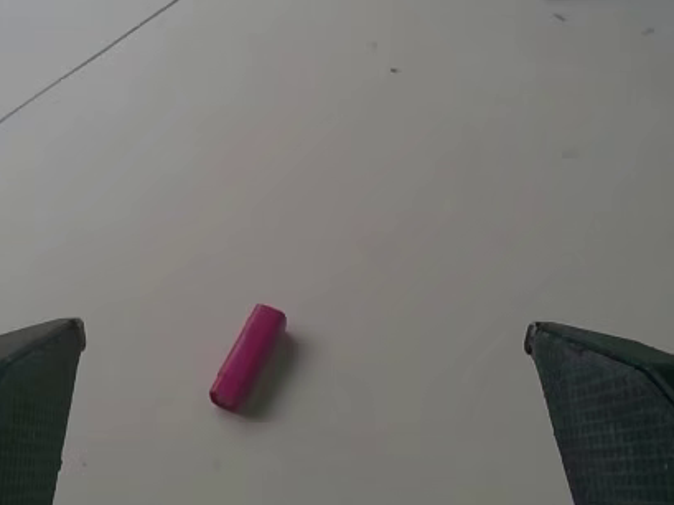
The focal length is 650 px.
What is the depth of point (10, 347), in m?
0.08
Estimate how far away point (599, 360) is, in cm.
8.4
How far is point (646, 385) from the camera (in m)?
0.07
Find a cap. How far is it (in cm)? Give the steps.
Location: (248, 355)
Opposite edges: (221, 408), (274, 309)
Size in pixels = sqrt((274 - 221)^2 + (408 - 309)^2) = 112 px
Physical size: about 3.5 cm
Distance = focal length * physical size / size in pixels = 650 * 3.5 / 112 = 20.3 cm
